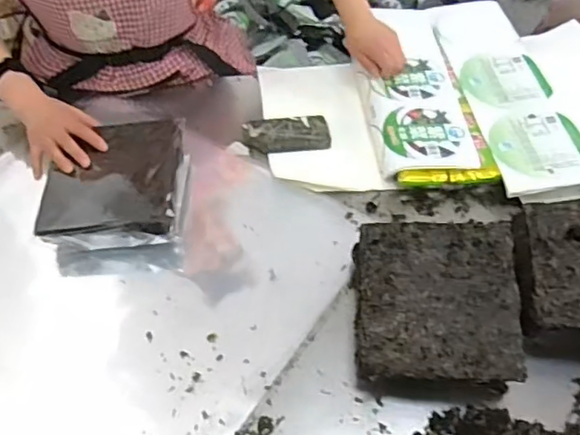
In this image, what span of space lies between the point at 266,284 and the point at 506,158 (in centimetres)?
42.2

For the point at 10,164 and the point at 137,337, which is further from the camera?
the point at 10,164

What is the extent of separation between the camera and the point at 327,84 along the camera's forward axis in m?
1.051

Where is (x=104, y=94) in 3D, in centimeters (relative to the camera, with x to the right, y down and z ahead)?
(-34.1, -22.5, 107.8)

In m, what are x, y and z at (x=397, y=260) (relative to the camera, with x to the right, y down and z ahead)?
(0.136, 0.054, 0.721)

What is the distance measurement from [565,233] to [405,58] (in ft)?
1.483

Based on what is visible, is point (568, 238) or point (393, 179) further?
point (393, 179)

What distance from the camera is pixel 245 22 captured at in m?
2.045

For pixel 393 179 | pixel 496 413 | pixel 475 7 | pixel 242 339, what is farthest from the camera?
pixel 475 7

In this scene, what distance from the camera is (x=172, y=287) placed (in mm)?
795

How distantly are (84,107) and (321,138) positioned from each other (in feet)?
1.432

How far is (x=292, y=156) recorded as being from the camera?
94.0cm

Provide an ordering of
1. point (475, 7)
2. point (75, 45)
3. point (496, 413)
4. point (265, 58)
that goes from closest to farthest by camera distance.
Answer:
point (496, 413) → point (75, 45) → point (475, 7) → point (265, 58)

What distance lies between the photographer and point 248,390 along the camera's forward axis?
69.2 centimetres

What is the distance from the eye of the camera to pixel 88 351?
2.446 ft

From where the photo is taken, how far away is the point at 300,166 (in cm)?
92.7

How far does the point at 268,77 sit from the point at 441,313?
0.610 m

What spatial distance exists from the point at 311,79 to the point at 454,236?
47.4 centimetres

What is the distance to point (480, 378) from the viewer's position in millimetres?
629

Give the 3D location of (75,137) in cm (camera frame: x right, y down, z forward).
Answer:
(-31.7, -11.8, 86.8)

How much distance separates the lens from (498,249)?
0.703m

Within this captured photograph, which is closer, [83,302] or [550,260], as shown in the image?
[550,260]

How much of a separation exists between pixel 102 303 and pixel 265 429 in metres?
0.296
